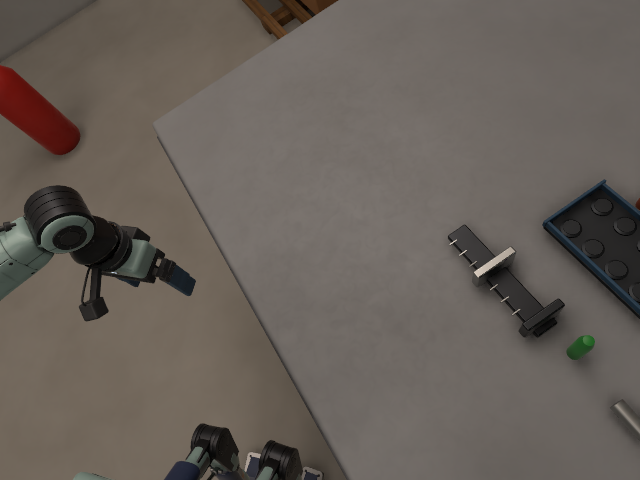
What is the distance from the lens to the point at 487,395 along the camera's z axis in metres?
0.768

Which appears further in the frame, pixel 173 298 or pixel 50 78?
pixel 50 78

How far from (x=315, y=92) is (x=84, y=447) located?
158.6cm

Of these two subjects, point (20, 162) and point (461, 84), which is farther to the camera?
point (20, 162)

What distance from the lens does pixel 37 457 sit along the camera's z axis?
1787mm

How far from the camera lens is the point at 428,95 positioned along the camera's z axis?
3.473 ft

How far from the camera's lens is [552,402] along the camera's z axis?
740mm

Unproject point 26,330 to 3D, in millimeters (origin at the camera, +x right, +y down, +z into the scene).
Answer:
(-1315, 406, 2058)

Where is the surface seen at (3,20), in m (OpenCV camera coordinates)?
(-1.979, -1.373, 2.872)

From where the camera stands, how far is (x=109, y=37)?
2.847m

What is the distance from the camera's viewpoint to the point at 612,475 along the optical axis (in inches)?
26.84

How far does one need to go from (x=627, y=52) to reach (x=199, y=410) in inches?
66.04

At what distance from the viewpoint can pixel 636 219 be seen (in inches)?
31.90

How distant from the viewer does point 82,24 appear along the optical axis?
2982mm

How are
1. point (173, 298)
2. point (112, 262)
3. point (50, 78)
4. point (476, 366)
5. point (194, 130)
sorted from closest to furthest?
point (112, 262), point (476, 366), point (194, 130), point (173, 298), point (50, 78)

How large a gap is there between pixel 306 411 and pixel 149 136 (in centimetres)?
161.5

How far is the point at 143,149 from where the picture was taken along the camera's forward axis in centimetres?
235.9

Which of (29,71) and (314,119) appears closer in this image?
(314,119)

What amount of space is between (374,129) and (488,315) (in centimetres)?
48.7

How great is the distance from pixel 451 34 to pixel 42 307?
2026 millimetres

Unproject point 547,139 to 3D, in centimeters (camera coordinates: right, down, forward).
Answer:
(46.5, -20.5, 93.8)

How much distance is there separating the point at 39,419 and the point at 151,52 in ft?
6.573

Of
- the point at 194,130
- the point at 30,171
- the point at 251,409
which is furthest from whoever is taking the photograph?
the point at 30,171
